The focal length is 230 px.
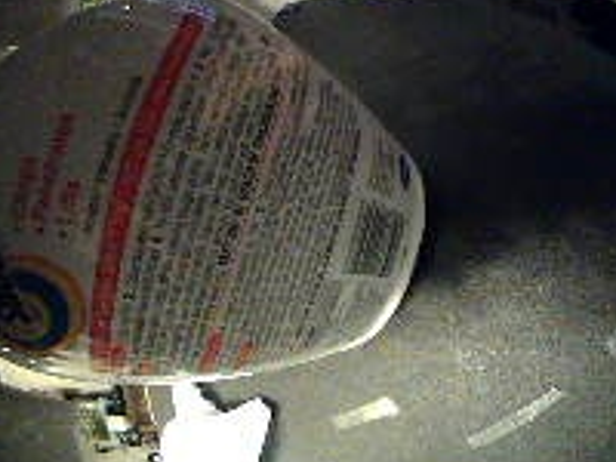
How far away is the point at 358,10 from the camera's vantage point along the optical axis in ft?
0.59

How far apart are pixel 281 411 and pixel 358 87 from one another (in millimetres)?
272

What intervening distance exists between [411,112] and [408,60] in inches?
1.92

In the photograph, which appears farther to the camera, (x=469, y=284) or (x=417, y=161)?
(x=417, y=161)

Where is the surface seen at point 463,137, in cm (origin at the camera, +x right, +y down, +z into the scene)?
(8.3, -5.0, 10.2)

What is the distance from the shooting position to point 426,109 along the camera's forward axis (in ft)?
0.39

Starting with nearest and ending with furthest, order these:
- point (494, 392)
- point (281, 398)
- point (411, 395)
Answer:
point (494, 392) → point (411, 395) → point (281, 398)

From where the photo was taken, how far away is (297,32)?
26.6cm

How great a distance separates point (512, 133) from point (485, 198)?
0.04 metres

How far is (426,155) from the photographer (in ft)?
0.38

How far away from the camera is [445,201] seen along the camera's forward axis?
106mm

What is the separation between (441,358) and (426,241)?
2.36 inches

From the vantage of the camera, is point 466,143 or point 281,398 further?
point 281,398

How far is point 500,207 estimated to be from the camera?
86mm

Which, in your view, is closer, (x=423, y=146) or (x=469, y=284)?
(x=469, y=284)

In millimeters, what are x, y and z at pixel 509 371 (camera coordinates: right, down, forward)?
(88, 64, 70)

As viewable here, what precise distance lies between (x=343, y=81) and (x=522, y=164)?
0.16m

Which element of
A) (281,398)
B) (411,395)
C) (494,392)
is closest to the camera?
(494,392)

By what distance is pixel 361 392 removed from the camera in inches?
4.75

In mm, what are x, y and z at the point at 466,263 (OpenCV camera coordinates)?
(74, 16, 95)

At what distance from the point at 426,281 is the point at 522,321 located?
50 mm

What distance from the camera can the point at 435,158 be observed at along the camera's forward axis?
4.45 inches

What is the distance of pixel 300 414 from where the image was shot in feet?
0.49
